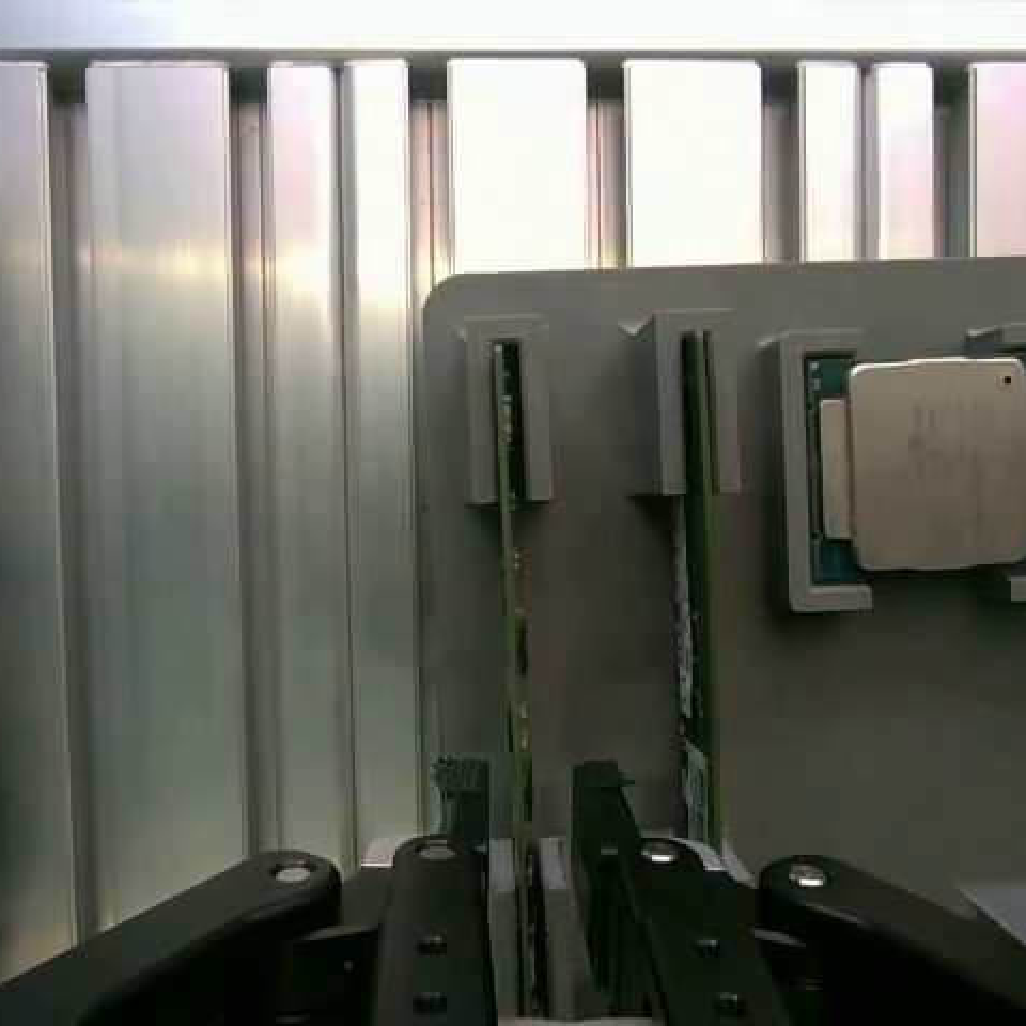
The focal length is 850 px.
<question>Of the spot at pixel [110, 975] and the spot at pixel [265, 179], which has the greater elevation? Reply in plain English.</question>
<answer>The spot at pixel [110, 975] is higher.</answer>
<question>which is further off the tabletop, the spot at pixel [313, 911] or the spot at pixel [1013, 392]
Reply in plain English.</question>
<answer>The spot at pixel [313, 911] is higher.</answer>
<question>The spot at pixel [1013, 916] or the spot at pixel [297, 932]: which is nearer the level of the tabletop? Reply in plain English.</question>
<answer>It's the spot at pixel [1013, 916].</answer>
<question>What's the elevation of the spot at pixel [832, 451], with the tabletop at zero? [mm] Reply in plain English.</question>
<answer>Its height is 21 mm.</answer>
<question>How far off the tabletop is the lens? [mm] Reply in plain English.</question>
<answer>The camera is at 191 mm.</answer>
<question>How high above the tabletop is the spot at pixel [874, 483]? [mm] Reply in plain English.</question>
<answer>Its height is 22 mm.</answer>
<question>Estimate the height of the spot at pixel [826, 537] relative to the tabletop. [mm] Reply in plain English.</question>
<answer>Its height is 20 mm.</answer>
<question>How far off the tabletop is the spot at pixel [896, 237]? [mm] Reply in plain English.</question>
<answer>It's 0 mm up.</answer>
